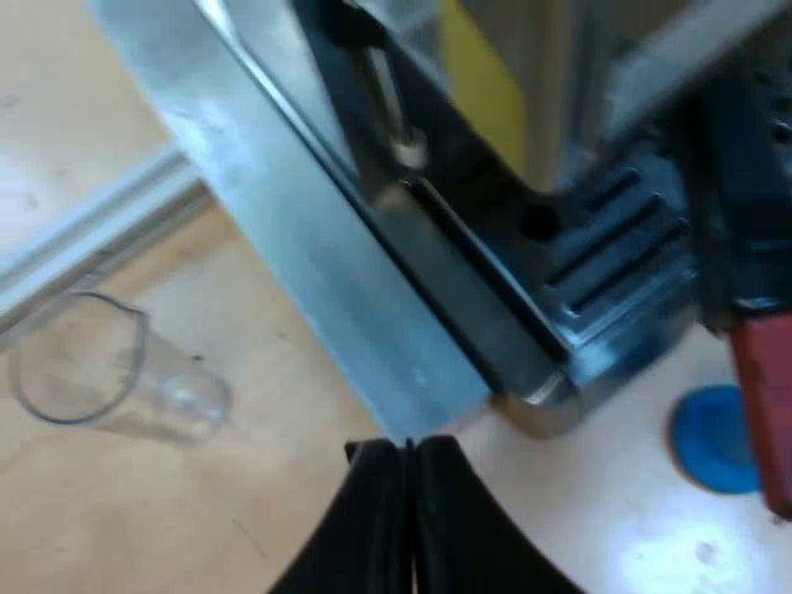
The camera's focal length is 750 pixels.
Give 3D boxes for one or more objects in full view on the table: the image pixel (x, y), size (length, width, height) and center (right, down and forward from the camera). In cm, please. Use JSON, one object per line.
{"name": "clear plastic beaker", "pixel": [95, 359], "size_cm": [5.3, 5.1, 11.2], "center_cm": [-11.7, 3.9, 34.9]}

